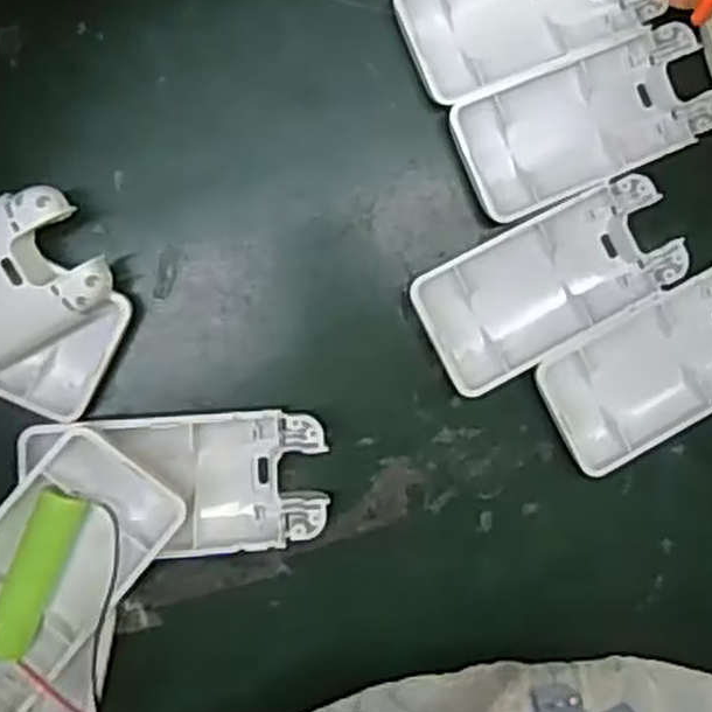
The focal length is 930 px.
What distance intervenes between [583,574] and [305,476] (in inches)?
4.17

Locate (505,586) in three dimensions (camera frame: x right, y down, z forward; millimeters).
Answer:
(54, 81, 341)

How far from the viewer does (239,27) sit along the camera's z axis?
31.8cm

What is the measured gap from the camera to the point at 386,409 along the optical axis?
1.092 feet

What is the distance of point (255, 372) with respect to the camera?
0.329 m

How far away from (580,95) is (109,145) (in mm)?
166

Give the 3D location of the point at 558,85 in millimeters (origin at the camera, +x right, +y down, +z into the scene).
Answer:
(73, -97, 320)

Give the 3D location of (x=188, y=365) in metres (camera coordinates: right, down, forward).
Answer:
(-0.056, 0.002, 0.328)

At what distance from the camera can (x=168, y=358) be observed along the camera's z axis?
32.8 centimetres

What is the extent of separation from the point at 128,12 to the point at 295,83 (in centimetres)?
6.2

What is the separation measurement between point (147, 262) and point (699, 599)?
232mm

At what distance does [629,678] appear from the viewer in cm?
28.8

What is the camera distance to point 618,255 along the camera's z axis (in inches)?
13.01

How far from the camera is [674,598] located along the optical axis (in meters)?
0.343

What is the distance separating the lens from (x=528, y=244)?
0.324 meters

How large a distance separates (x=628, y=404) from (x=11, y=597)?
0.686 ft

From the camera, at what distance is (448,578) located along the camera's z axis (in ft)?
1.116

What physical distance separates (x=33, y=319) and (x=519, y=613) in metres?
0.192
